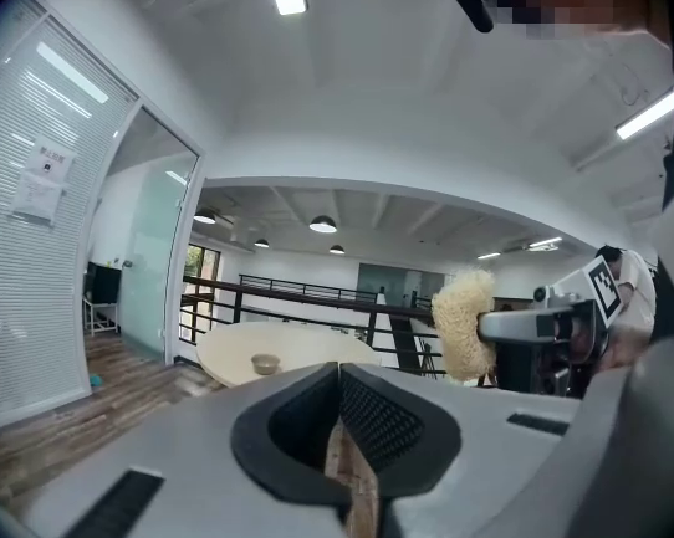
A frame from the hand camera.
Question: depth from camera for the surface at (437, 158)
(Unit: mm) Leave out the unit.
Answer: 1672

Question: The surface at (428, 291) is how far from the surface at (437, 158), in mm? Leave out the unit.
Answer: 6522

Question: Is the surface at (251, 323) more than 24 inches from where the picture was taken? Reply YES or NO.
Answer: YES

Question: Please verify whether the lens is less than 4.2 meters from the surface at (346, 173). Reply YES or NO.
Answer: YES

